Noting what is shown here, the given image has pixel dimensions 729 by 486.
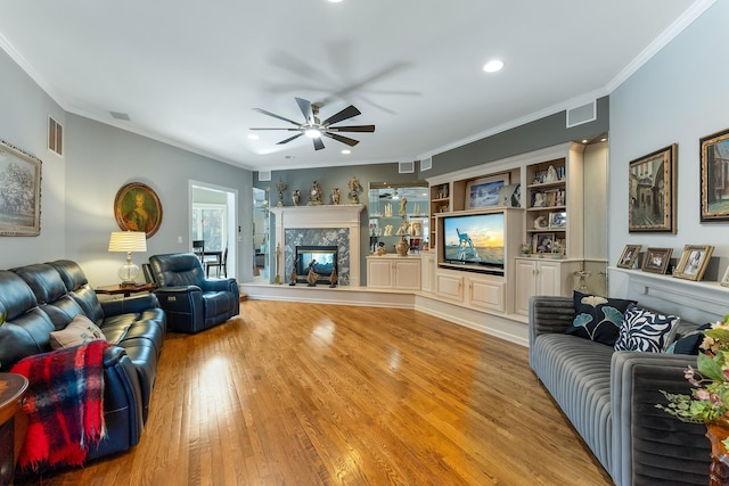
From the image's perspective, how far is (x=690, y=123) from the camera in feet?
7.16

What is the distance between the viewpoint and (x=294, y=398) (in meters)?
2.55

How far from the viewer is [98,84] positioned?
10.2ft

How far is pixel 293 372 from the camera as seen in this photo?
3041mm

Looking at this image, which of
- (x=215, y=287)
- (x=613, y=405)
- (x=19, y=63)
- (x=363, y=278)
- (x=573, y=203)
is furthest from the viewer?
(x=363, y=278)

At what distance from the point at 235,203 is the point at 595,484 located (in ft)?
21.6

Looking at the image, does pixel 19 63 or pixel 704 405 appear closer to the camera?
pixel 704 405

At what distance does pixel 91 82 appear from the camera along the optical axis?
3076 mm

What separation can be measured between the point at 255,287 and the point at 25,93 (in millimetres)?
4403

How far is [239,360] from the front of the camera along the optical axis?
11.0ft

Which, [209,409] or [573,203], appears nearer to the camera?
[209,409]

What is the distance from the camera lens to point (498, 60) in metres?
2.67

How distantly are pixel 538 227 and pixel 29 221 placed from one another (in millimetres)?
5615

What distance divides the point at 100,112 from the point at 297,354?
12.6ft

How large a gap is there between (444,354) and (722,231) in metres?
2.46

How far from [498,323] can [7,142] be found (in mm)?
5421

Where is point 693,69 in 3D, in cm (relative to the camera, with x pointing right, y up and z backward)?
(231, 122, -217)

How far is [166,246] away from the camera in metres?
5.00

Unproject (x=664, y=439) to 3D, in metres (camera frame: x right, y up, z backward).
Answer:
(1.38, -0.90, -1.41)

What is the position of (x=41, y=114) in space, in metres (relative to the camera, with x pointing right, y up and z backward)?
(-3.28, 1.31, -3.12)

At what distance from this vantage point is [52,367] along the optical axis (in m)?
1.69

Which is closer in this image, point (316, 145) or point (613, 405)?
point (613, 405)

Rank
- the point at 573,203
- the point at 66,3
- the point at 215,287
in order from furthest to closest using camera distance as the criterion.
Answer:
the point at 215,287 → the point at 573,203 → the point at 66,3
